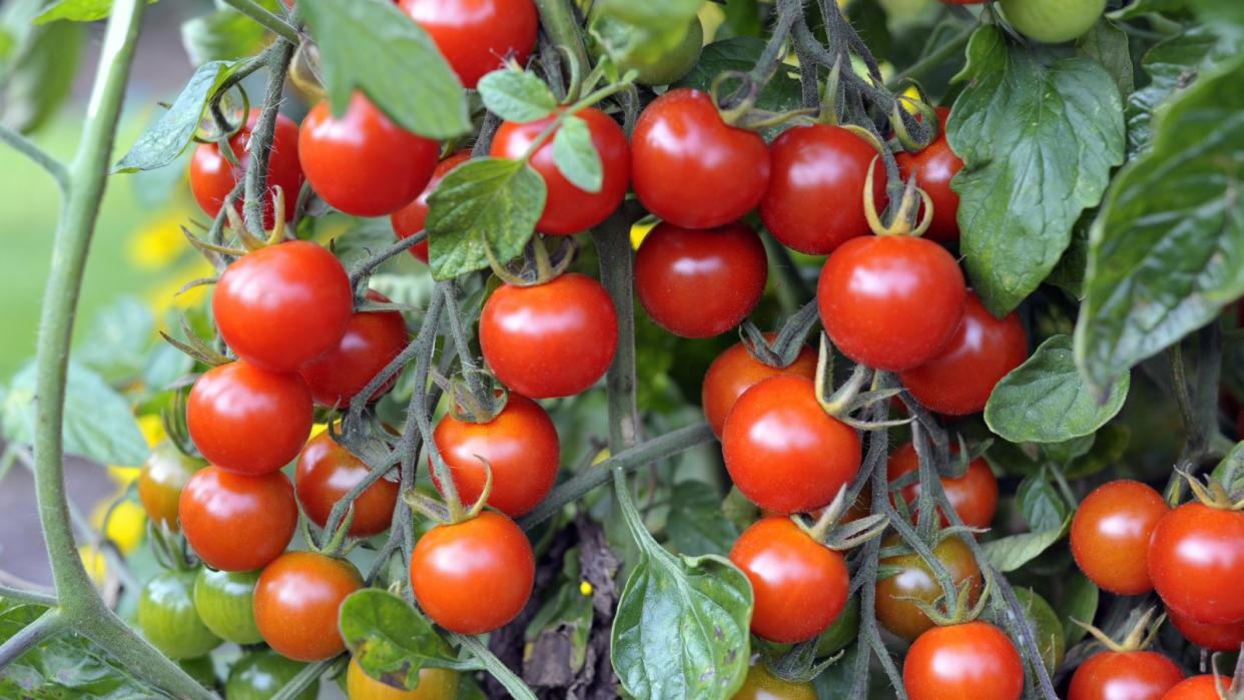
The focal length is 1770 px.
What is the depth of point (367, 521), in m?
0.43
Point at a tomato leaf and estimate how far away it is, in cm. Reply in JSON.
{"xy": [1029, 160], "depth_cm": 40.6}
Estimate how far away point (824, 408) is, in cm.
39.6
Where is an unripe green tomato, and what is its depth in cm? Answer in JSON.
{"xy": [174, 617], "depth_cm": 46.9}
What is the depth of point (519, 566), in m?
0.40
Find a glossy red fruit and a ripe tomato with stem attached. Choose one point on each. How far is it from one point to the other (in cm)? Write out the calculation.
Glossy red fruit: at (890, 299), depth: about 38.0 cm
Ripe tomato with stem attached: at (700, 277), depth: about 41.0 cm
Gap in the image plane: about 4.0 cm
Depth gap = 41.0 - 38.0 = 3.0 cm
Total distance = sqrt(gap in the image plane^2 + depth gap^2) = sqrt(4.0^2 + 3.0^2) = 5.0 cm
